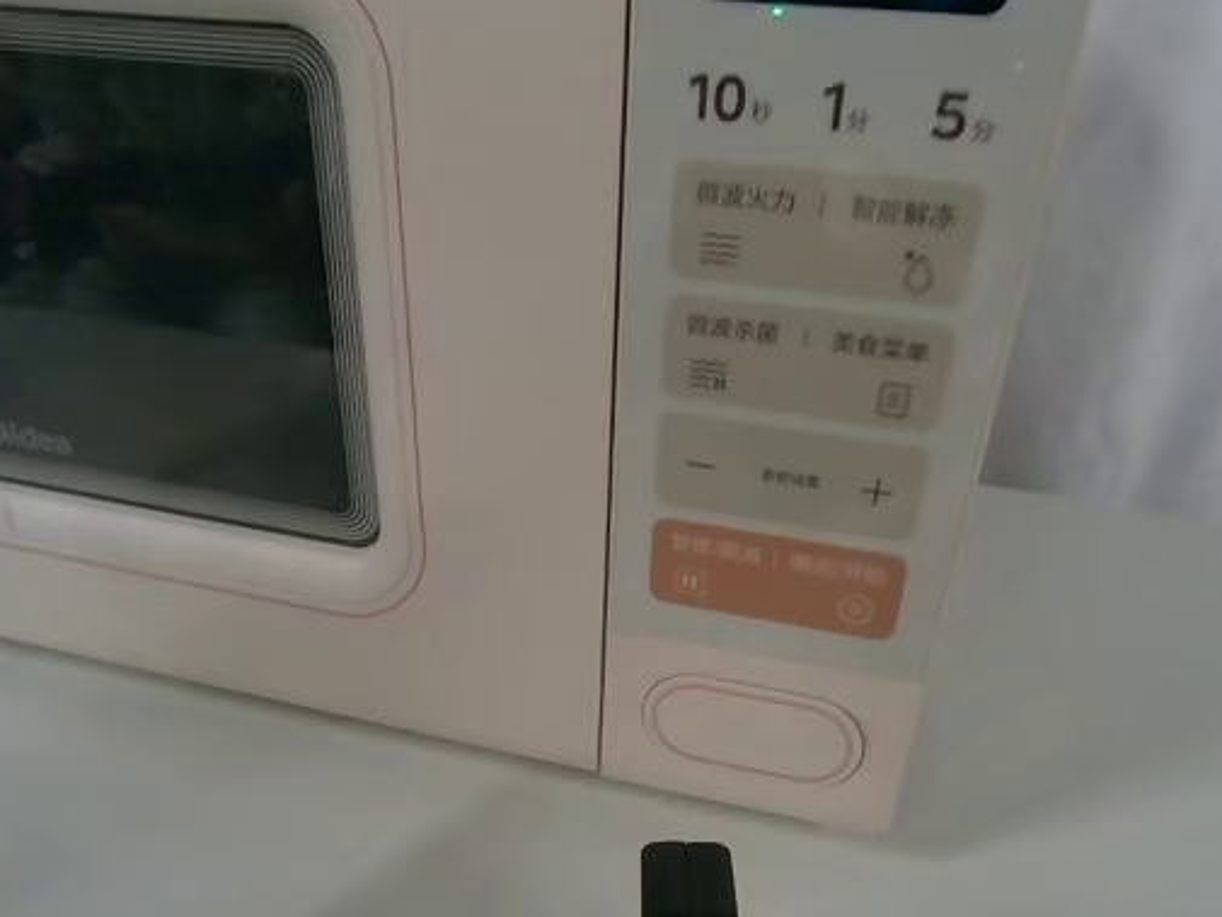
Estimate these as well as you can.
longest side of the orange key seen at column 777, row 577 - 59 mm
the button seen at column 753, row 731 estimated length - 57 mm
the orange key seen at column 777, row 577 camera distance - 223 mm
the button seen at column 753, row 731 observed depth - 247 mm
